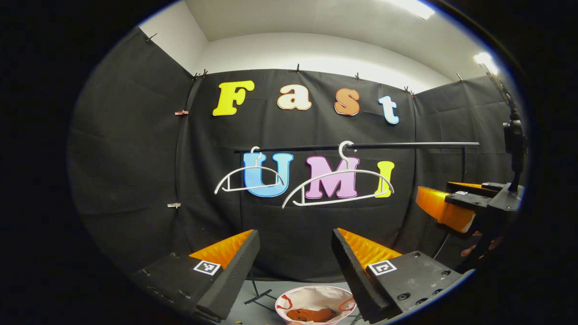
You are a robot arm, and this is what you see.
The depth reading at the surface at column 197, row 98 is 0.935 meters.
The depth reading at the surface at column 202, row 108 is 0.929 meters.
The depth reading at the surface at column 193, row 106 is 0.931 meters.
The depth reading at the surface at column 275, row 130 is 0.918 meters.
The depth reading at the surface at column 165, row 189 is 0.777 meters.
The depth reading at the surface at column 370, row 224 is 0.860 meters.
